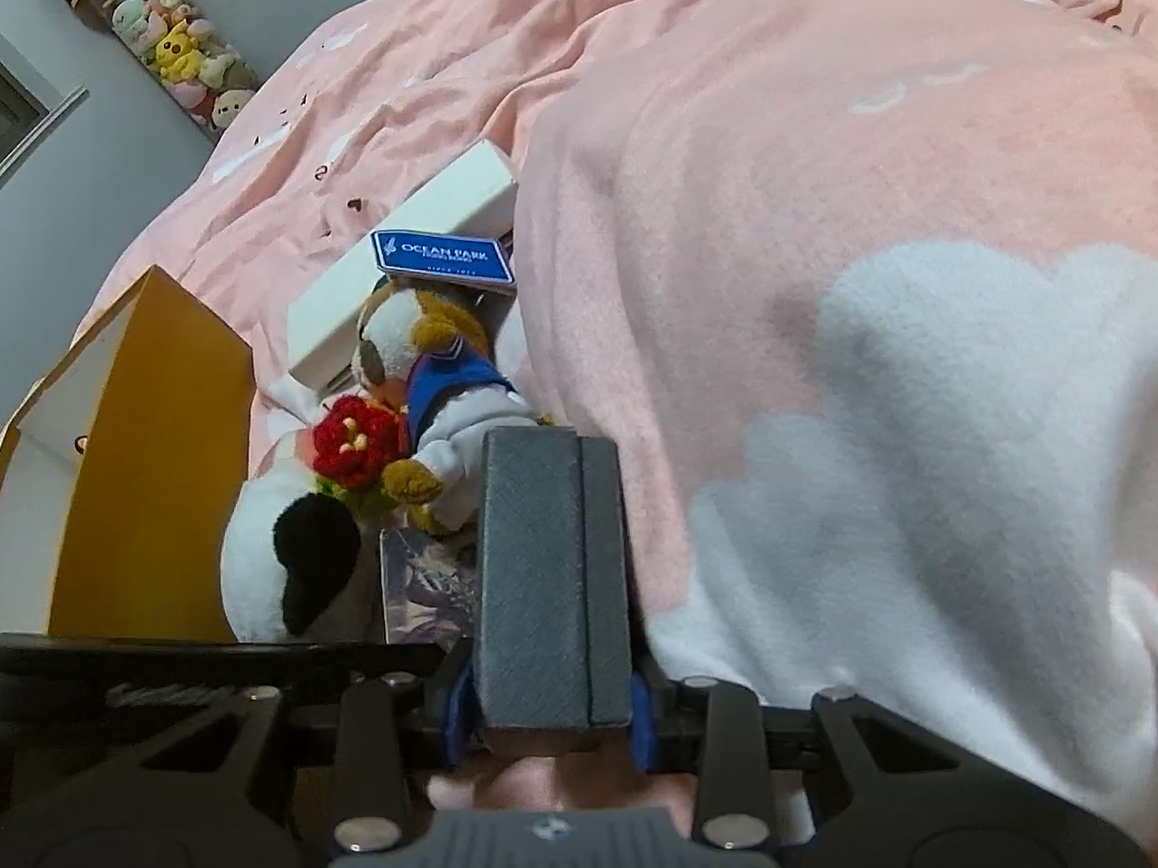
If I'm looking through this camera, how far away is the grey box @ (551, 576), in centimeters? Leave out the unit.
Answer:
12.7
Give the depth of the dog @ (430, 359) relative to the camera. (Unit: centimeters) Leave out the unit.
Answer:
23.7
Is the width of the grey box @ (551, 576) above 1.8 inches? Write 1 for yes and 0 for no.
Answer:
0
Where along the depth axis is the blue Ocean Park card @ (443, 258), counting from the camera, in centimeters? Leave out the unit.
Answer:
25.9
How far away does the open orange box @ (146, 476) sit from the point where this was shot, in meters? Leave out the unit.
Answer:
0.266
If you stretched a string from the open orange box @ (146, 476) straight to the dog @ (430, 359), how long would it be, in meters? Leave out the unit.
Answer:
0.165
